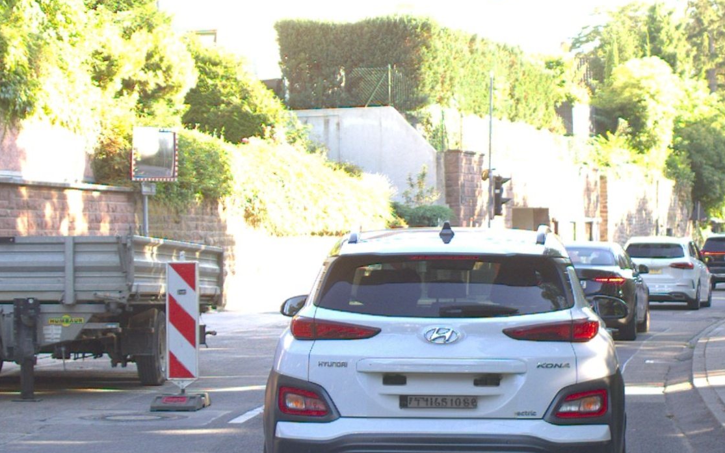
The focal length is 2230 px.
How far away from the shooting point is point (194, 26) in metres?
64.6

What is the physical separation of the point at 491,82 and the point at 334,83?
212 inches

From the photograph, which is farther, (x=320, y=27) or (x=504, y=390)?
(x=320, y=27)

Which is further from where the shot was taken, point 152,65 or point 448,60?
point 448,60

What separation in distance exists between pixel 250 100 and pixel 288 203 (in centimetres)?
1440

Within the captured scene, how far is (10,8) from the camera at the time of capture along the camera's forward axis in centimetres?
3351

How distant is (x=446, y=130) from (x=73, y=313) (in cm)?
4248

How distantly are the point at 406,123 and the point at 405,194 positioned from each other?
5.07 m

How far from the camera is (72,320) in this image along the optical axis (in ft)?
67.0

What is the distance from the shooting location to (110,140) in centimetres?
3901

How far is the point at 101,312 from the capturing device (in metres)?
20.4

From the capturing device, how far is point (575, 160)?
72.7 m

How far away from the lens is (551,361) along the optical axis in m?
10.3

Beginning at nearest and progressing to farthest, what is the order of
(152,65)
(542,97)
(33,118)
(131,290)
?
1. (131,290)
2. (33,118)
3. (152,65)
4. (542,97)

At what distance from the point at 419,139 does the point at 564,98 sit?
1490 centimetres

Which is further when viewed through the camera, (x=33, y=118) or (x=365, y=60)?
(x=365, y=60)

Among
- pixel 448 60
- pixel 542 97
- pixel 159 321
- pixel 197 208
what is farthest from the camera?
pixel 542 97

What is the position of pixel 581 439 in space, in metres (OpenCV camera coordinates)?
(1.00, 0.97, 10.21)

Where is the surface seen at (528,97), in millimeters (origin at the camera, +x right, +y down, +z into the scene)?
(5251, -4030, 70439)

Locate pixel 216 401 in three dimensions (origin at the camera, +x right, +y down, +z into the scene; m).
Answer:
(-1.28, 1.53, 19.49)

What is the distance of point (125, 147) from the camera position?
130 ft

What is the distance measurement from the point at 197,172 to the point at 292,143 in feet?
39.3

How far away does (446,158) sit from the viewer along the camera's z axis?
61198 millimetres
